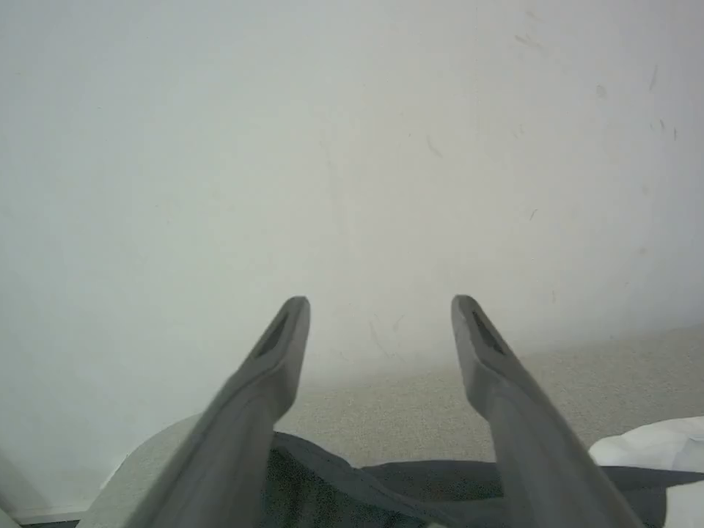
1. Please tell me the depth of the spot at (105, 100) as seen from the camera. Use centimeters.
43.2 centimeters
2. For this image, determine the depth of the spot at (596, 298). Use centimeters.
48.0 centimeters
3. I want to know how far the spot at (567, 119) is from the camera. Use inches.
15.4 inches
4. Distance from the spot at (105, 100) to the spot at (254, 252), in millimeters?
240 millimeters
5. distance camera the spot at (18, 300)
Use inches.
21.9 inches
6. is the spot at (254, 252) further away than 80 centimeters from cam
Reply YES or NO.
NO
